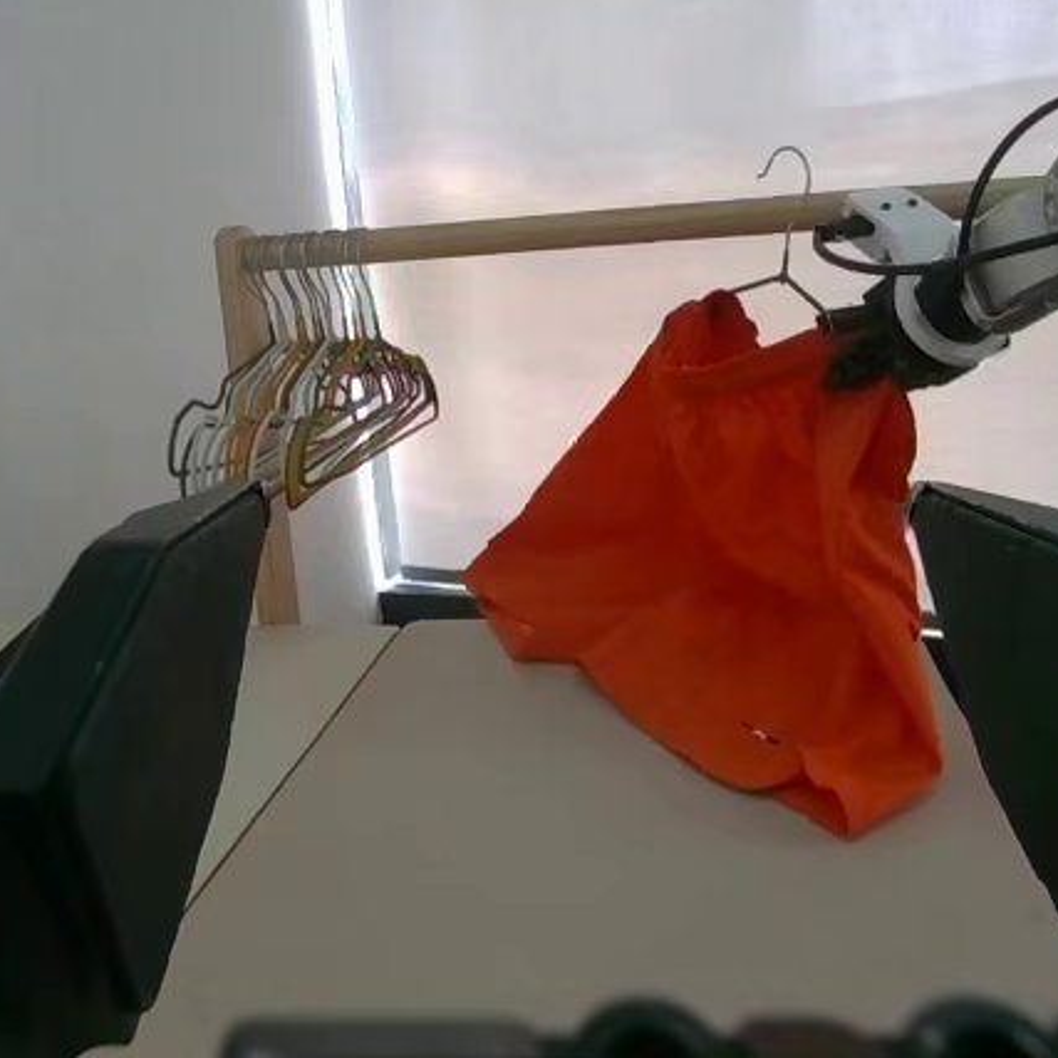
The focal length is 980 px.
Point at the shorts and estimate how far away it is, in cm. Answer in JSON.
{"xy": [744, 566], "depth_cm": 65.5}
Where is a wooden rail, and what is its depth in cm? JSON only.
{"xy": [571, 234], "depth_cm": 76.4}
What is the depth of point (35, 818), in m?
0.061
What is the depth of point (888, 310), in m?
0.533
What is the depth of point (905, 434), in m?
0.572
